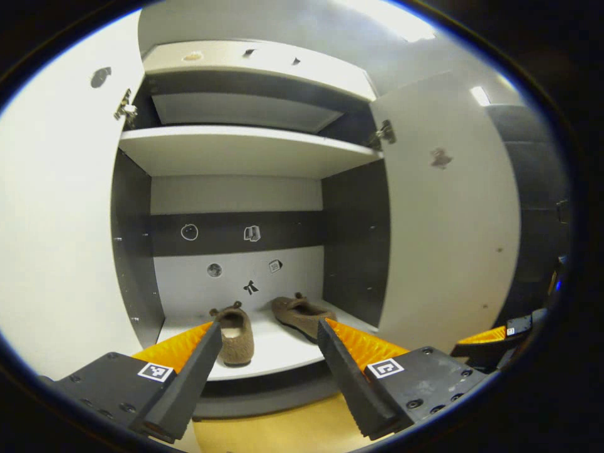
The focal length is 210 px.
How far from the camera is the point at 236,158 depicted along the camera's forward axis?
382 mm

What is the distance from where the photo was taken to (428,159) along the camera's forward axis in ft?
0.948

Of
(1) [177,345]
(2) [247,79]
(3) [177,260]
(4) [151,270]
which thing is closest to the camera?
(1) [177,345]

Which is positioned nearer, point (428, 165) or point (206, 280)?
point (428, 165)

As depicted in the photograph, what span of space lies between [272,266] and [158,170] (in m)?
0.437

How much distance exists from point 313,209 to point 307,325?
39.2 cm

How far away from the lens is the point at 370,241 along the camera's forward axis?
461 mm

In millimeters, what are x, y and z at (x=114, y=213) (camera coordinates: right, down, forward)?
(-284, -26, 209)

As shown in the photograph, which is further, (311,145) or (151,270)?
(151,270)

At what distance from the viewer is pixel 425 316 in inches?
11.41

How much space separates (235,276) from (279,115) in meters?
0.536

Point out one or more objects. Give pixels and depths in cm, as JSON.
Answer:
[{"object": "shoe cabinet", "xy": [241, 151], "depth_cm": 34.6}]

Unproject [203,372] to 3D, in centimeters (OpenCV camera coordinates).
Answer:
(-5.3, 10.0, 7.8)

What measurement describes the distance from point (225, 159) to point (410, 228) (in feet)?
1.328

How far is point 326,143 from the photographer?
342 mm

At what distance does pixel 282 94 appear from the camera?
1.199ft

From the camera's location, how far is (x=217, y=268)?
1.654 ft

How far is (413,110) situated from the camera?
28.5 centimetres
